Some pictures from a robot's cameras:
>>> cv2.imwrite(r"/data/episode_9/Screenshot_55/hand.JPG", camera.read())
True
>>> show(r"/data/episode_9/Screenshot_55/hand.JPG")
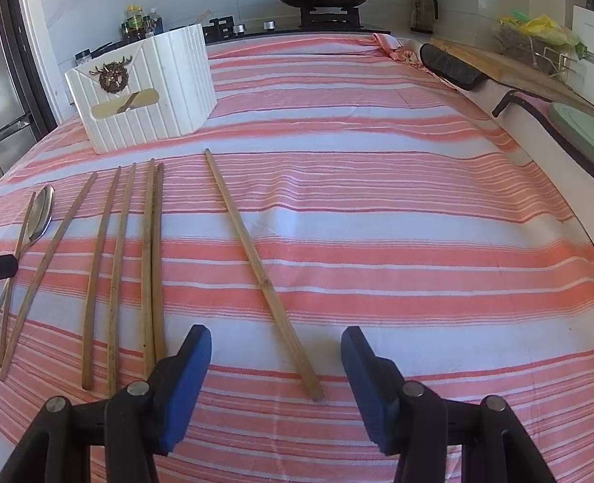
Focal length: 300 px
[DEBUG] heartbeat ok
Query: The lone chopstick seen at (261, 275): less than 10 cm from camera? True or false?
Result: false
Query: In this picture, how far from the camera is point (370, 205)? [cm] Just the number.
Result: 19.4
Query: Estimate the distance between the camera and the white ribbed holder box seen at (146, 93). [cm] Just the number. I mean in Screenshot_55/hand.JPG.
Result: 26.0
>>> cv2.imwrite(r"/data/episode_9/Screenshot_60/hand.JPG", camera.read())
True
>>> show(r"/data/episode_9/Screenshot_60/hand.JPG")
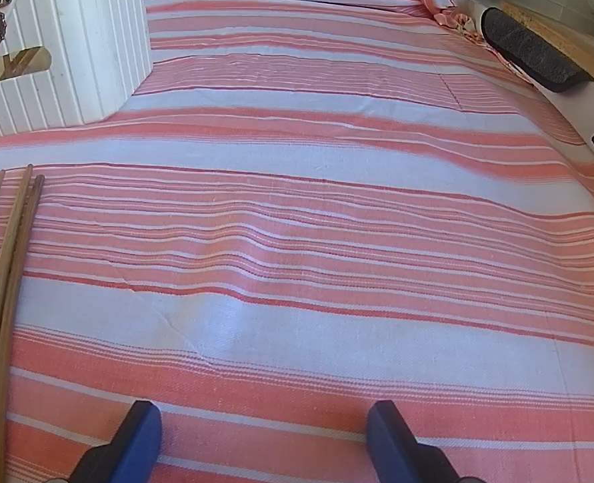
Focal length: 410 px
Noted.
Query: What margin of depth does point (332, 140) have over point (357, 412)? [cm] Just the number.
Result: 11.6
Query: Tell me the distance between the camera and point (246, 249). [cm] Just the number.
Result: 16.8
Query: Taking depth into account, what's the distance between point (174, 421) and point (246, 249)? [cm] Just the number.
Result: 7.7
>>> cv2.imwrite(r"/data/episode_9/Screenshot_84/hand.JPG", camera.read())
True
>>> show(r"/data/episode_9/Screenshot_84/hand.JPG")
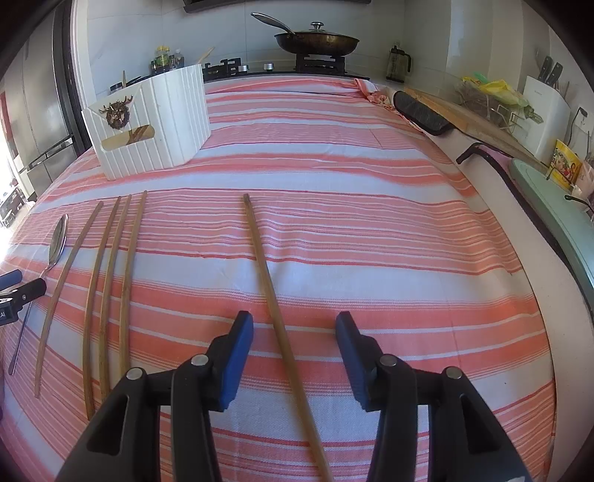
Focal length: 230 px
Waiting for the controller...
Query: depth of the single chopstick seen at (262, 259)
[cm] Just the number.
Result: 15.2
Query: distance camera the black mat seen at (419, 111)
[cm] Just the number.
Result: 31.2
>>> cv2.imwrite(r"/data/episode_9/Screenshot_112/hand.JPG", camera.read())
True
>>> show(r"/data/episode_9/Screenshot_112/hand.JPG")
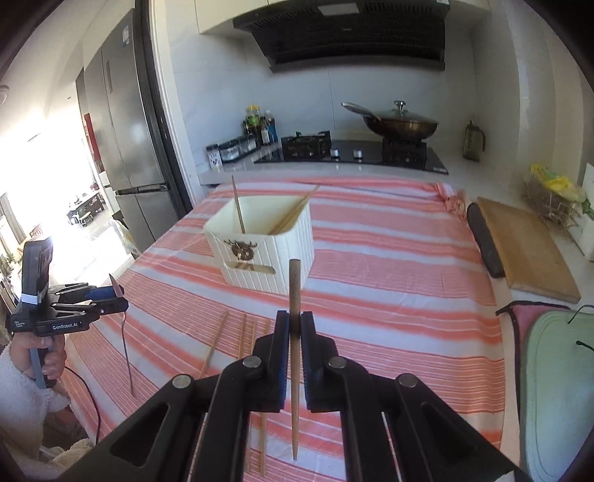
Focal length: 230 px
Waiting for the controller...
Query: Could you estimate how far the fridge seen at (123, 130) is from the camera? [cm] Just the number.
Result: 84.1
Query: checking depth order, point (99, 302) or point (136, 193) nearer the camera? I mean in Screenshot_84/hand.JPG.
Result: point (99, 302)
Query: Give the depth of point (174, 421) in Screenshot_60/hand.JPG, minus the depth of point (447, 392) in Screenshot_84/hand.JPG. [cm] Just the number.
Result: 5.9
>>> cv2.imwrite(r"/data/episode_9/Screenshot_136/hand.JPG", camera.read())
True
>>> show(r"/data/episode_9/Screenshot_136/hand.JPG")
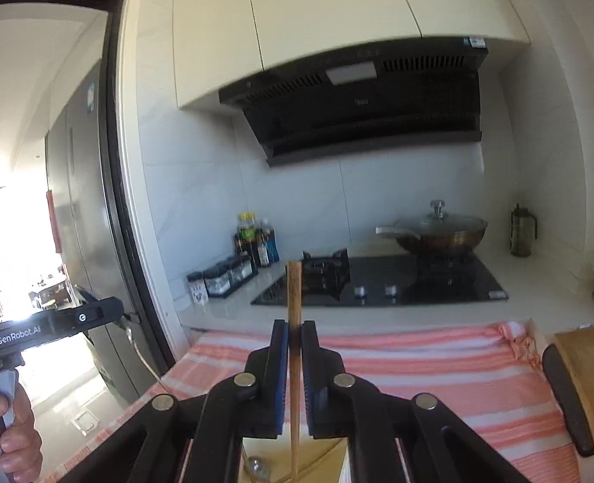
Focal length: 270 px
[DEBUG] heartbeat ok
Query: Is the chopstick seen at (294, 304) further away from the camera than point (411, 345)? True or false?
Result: false
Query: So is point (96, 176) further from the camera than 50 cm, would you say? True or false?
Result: true
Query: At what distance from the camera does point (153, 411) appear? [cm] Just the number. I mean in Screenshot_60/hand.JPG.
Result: 10.3
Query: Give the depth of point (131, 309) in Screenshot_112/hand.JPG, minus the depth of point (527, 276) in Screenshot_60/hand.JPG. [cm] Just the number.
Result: 23.6
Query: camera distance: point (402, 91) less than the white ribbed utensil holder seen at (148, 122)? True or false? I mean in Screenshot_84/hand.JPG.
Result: false
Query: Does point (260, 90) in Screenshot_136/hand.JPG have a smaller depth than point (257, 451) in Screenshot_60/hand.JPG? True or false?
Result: false
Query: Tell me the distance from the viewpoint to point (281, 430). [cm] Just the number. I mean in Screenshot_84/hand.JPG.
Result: 8.6
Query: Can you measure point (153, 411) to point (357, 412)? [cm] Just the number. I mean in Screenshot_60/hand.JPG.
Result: 6.2
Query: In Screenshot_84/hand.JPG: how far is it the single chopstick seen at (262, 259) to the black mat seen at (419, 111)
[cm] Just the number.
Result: 40.5
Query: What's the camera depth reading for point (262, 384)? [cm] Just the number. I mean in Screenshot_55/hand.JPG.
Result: 11.5
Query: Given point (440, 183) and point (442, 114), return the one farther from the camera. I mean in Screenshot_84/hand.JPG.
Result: point (442, 114)
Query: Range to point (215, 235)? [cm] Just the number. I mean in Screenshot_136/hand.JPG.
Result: 105.3
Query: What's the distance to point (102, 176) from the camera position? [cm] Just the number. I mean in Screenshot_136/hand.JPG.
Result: 71.3
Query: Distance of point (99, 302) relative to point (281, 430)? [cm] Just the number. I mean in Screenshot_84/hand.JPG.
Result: 15.5
